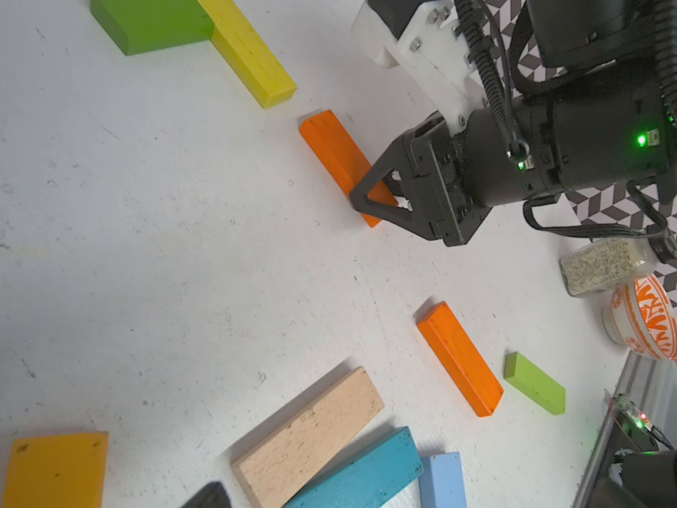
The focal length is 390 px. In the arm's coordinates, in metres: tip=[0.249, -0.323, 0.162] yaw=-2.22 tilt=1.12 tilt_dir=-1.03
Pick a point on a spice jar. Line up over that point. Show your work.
Spice jar: at (602, 266)
Spot straight below the gripper: (216, 496)
Offset right in the picture: about 0.360 m
Offset up in the picture: about 0.215 m
Picture right, in the arm's axes = (cos(yaw), sin(yaw)) = (cos(-2.22), sin(-2.22)) = (-0.605, -0.797)
Picture up, in the arm's axes = (-sin(yaw), cos(yaw)) = (0.797, -0.605)
Move = offset right * picture right + offset up * picture up = 0.360 * (-0.605, -0.797) + 0.215 * (0.797, -0.605) = (-0.046, -0.417) m
New position = tip + move = (0.249, -0.323) + (-0.046, -0.417) = (0.203, -0.740) m
Distance to move = sqrt((-0.046)^2 + (-0.417)^2) = 0.420 m
Lined up before the move (within 0.02 m)? 0.420 >= 0.02, so no
